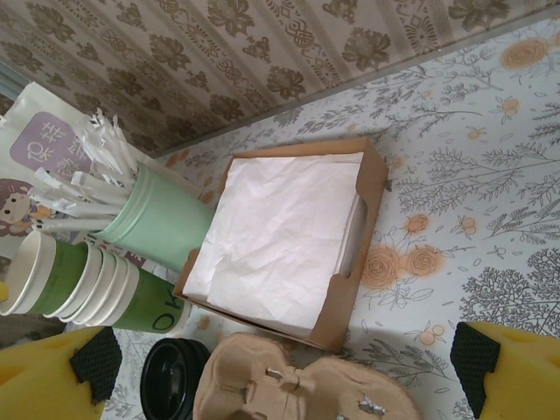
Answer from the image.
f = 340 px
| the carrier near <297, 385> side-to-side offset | Right: 1.3 cm. |
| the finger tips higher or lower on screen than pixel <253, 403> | Higher. |
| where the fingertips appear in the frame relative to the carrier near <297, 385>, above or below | Above. |
